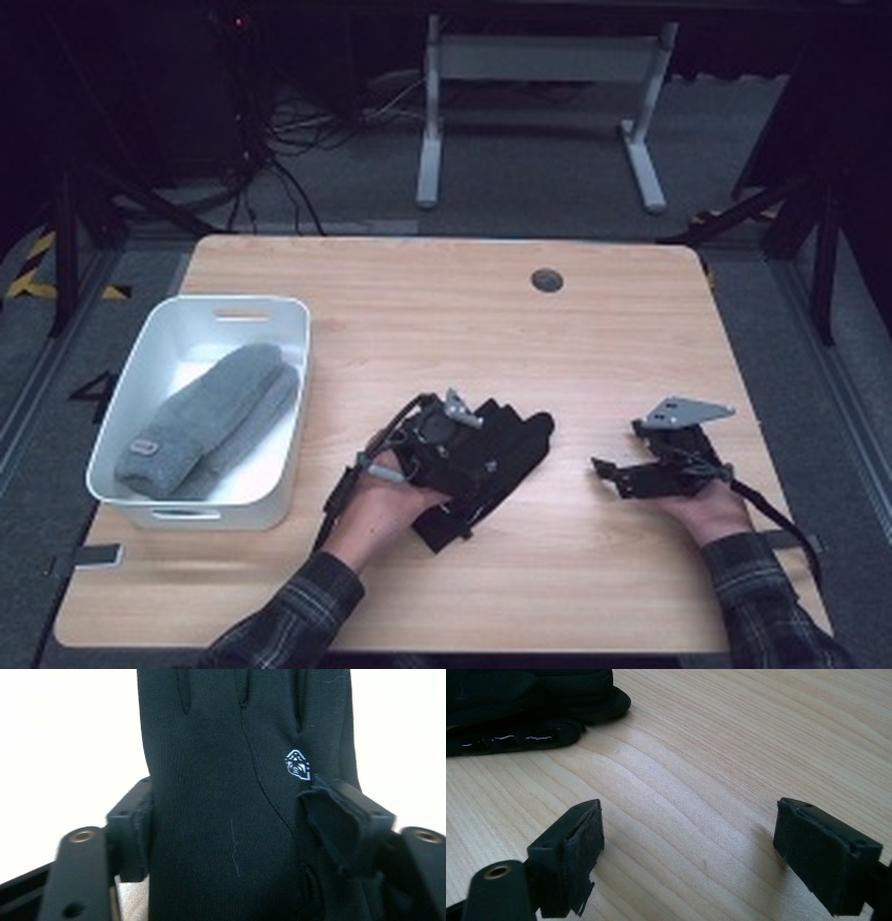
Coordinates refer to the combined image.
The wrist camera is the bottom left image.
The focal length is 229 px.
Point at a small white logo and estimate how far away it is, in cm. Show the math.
Position in the image: (298, 765)
Opposite edges: (288, 753), (307, 781)
Span in pixels = sqrt((307 - 288)^2 + (781 - 753)^2) = 34 px
Actual span: about 1.4 cm
Distance from the camera = focal length * actual span / span in pixels = 229 * 1.4 / 34 = 9.4 cm
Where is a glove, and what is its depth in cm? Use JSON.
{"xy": [232, 799], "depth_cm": 9.3}
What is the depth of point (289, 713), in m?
0.103
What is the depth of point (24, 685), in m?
0.128
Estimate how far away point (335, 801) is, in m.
0.082
